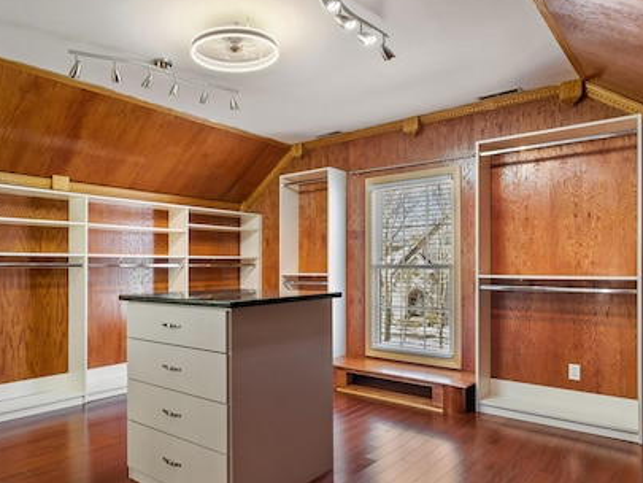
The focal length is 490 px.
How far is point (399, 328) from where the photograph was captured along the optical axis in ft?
16.2

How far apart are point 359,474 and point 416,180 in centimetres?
291

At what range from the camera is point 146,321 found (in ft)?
8.19

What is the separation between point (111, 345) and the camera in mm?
4736

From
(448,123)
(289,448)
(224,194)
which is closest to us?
(289,448)

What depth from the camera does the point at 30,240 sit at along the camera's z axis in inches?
163

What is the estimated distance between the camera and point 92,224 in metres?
4.24

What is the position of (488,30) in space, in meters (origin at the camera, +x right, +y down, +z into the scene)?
(0.97, -1.25, 3.10)

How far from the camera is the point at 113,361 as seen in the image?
4.75m

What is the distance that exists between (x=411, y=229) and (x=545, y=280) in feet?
4.13

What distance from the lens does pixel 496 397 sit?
4.25 m

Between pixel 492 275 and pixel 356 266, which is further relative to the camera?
pixel 356 266

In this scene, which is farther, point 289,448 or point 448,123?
point 448,123

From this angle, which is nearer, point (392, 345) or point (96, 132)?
point (96, 132)

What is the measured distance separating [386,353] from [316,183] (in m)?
2.00

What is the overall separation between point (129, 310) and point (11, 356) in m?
2.26

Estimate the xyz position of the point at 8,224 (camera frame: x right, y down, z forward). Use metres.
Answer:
(-2.73, -0.15, 3.99)

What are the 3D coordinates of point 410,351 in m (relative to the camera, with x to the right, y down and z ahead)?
(0.85, 1.08, 4.84)

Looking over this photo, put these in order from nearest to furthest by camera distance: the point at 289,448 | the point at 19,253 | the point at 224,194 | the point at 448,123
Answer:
the point at 289,448 → the point at 19,253 → the point at 448,123 → the point at 224,194

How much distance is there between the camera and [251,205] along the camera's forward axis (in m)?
6.11

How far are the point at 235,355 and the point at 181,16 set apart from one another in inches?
74.7

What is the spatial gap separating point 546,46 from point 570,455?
261 centimetres

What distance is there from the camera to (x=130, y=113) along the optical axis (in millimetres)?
4125
